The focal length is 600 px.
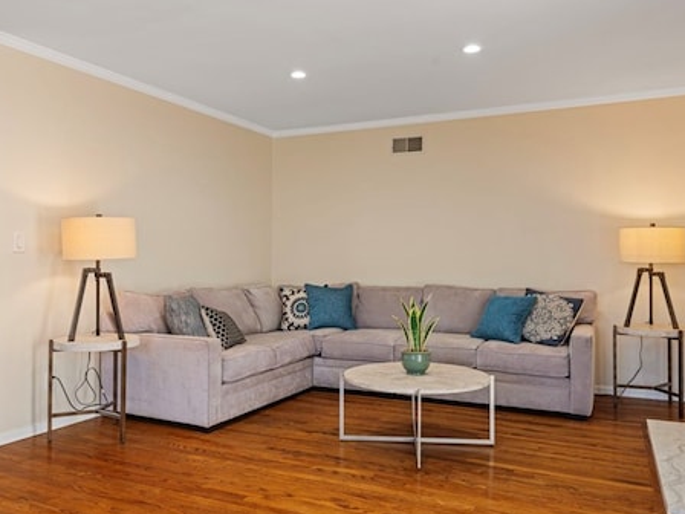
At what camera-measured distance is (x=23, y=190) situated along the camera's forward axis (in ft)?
12.4

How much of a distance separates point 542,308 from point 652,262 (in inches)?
33.5

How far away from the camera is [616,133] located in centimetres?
510

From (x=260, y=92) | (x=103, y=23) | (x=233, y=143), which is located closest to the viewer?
(x=103, y=23)

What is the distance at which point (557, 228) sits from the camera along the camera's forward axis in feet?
17.4

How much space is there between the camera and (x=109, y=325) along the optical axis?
429 cm

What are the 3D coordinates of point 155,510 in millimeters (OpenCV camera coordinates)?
(-849, 1144, 2719)

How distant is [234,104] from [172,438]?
116 inches

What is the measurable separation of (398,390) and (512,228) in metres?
2.65

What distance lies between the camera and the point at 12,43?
368 centimetres

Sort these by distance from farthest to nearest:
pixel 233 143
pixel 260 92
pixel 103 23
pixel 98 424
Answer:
pixel 233 143 > pixel 260 92 > pixel 98 424 > pixel 103 23

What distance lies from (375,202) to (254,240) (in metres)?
1.31

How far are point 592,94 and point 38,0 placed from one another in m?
4.13

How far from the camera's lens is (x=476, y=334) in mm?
5001

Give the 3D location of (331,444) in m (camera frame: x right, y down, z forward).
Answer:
(-0.07, 1.15, 3.69)

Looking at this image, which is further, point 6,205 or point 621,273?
point 621,273

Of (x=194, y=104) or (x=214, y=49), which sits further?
(x=194, y=104)

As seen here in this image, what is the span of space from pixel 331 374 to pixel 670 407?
264cm

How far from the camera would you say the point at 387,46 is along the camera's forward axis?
3.85 metres

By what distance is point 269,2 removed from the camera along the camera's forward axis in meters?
3.16

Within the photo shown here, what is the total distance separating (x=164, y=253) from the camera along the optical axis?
16.3 ft

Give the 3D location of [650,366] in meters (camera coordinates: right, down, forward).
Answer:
(2.52, 0.89, 4.99)

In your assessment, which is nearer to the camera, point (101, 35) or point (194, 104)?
point (101, 35)
